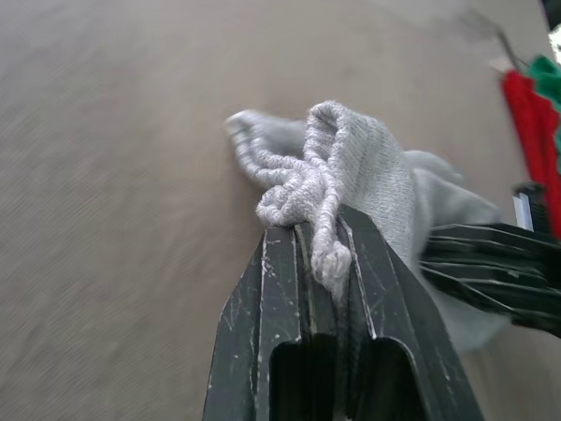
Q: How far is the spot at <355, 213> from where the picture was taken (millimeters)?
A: 80mm.
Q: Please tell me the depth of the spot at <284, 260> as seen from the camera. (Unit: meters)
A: 0.068m.
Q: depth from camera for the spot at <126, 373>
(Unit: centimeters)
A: 9.5cm.
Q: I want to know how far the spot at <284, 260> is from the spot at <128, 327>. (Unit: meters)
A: 0.057m.
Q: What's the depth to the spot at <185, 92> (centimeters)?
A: 13.6cm.
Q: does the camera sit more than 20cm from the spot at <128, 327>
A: Nope.
